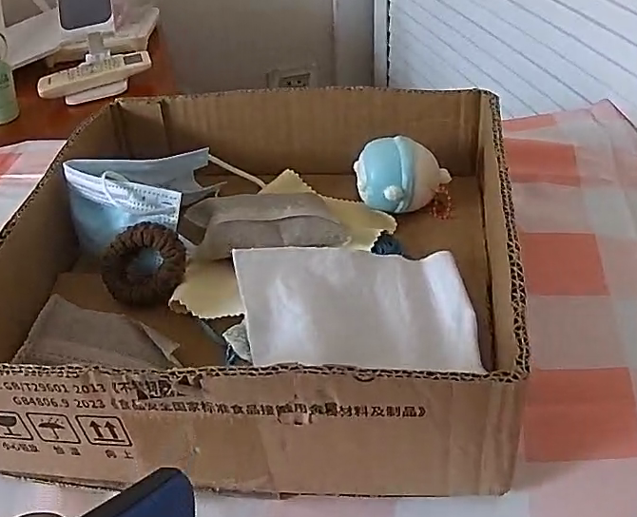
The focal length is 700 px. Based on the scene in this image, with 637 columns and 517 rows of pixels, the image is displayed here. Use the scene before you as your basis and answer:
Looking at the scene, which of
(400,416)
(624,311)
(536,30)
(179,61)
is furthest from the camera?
(179,61)

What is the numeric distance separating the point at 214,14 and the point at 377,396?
925 mm

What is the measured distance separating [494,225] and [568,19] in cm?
34.5

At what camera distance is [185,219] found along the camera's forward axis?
1.243 ft

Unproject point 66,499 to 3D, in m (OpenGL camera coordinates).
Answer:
(-0.120, -0.107, -0.300)

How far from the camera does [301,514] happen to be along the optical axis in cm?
28.6

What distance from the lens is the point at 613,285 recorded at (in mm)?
377

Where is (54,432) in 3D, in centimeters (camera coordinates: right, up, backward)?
(-11.3, -7.1, -27.9)

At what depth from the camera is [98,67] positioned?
77.7 cm

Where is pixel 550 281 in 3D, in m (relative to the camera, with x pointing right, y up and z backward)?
(0.130, -0.012, -0.384)

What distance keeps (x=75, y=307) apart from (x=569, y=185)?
32.2cm

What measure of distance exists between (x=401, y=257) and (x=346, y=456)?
0.407ft

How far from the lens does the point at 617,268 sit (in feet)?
1.274

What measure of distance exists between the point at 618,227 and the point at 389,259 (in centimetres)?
16.8

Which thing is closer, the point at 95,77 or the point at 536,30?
the point at 536,30

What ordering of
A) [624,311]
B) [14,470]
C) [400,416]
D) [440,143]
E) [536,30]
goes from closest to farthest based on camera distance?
[400,416], [14,470], [624,311], [440,143], [536,30]

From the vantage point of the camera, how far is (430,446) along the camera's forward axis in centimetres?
25.7

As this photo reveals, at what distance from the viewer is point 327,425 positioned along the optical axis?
0.255 meters

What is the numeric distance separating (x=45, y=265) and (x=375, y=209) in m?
0.195

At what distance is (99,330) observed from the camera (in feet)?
1.123

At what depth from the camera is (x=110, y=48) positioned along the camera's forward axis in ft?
2.762

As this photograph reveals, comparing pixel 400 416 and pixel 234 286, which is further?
pixel 234 286

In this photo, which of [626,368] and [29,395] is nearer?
[29,395]
